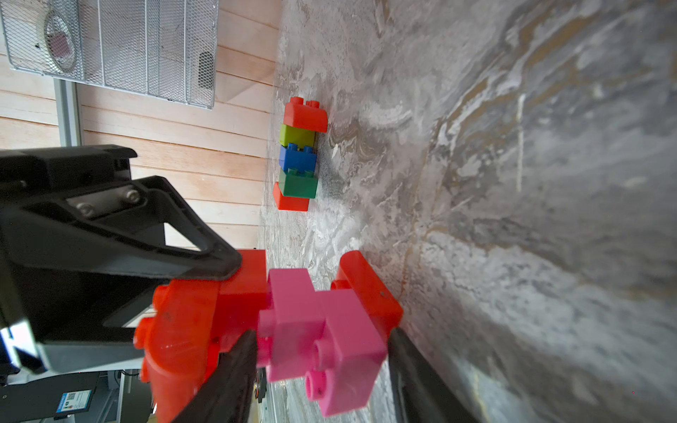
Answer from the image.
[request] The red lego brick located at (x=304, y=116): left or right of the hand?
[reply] left
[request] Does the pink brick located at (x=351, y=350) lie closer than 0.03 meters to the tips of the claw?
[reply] yes
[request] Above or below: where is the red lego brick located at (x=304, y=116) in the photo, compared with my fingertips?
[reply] above
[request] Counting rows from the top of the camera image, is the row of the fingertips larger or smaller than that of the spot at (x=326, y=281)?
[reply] larger
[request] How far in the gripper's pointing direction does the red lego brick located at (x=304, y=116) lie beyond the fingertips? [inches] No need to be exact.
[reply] 6 inches
